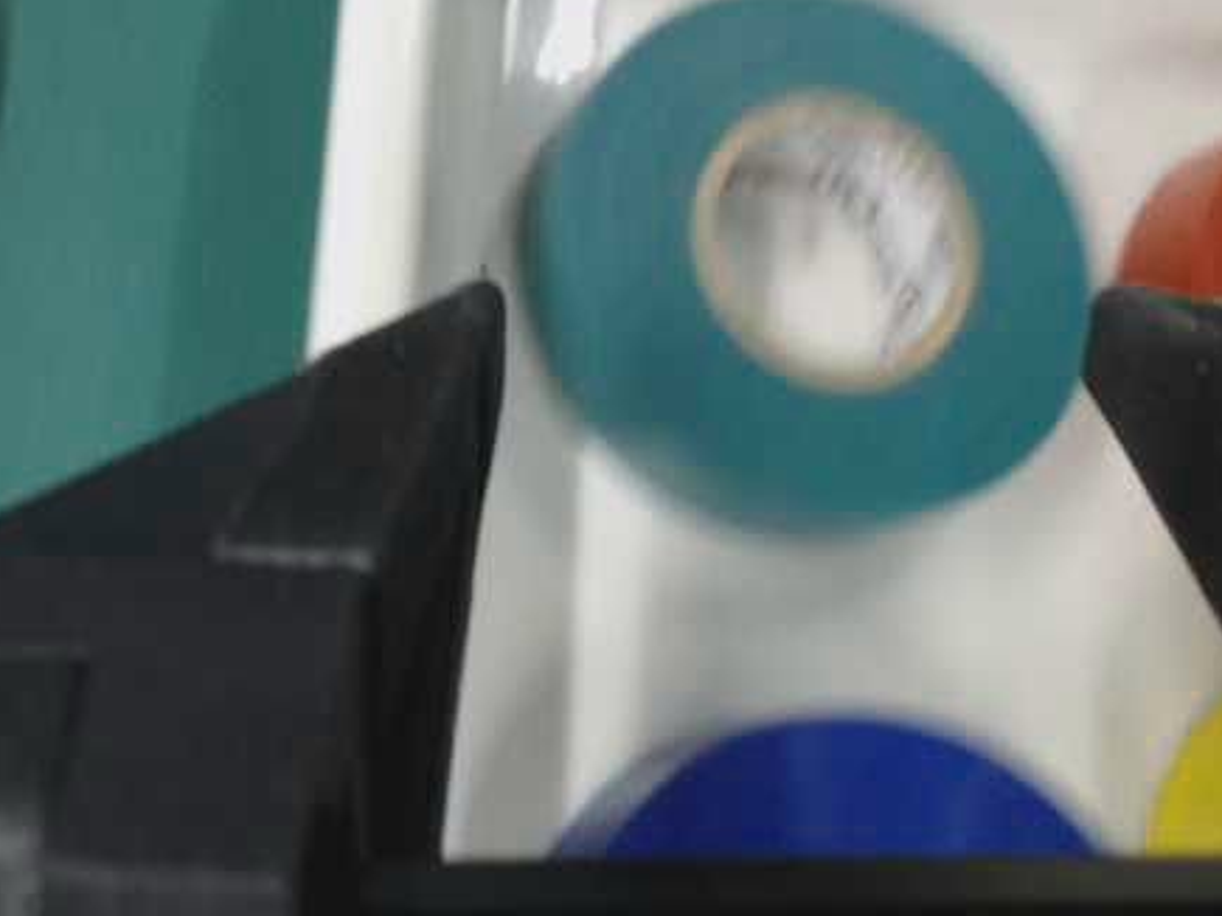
How far apart, point to point, are the blue roll at pixel (x=804, y=788) and the teal tape at pixel (x=748, y=439)?
4.1 centimeters

Quick check: the teal tape wider than 10 centimeters?
no

For this image, determine the depth of the blue roll at pixel (x=804, y=788).
21.1 centimeters

